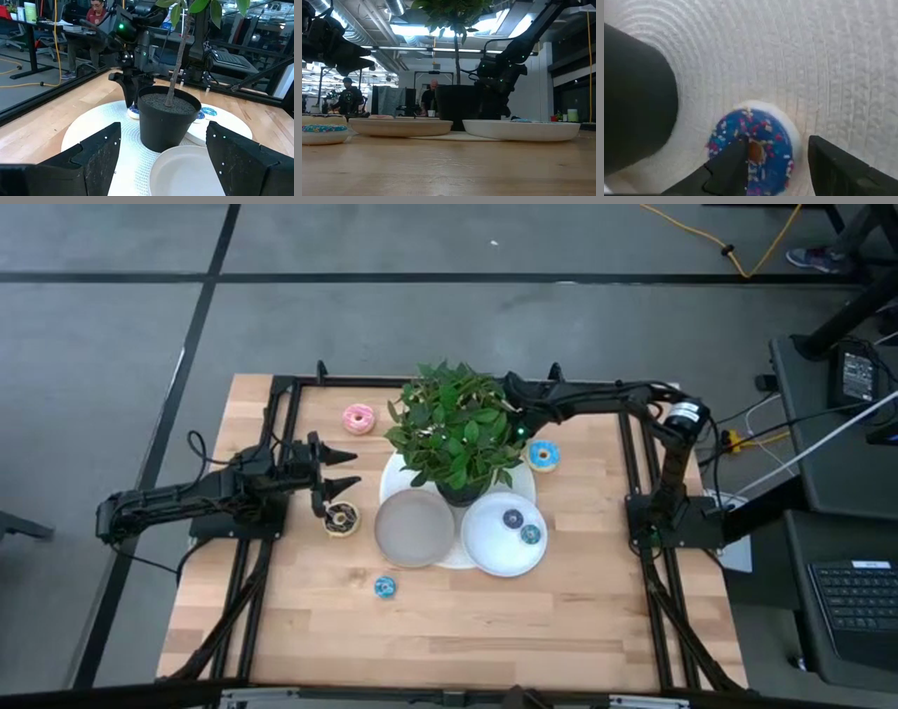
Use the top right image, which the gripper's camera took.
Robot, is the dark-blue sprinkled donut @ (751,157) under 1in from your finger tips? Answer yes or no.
Yes.
